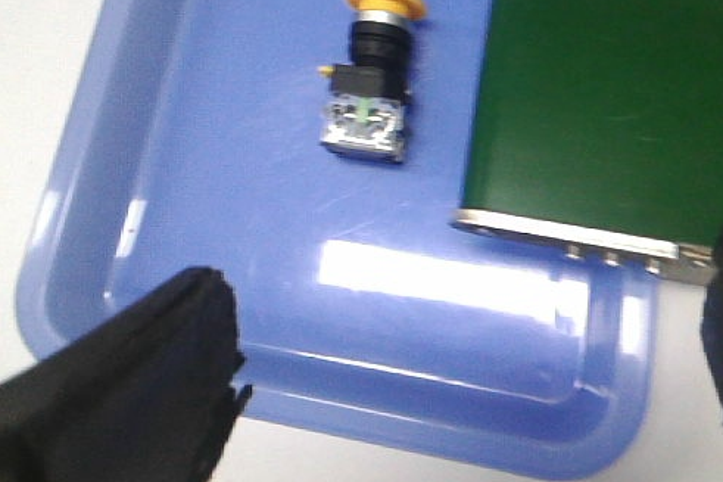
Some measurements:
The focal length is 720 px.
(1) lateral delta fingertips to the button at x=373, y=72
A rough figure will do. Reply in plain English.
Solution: Probably 4 centimeters to the left.
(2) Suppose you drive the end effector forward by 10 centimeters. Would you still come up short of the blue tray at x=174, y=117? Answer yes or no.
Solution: yes
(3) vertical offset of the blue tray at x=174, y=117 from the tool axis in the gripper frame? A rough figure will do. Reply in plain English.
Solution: Go 4 centimeters down.
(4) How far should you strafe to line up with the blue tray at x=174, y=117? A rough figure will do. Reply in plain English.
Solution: About 14 centimeters to the left.
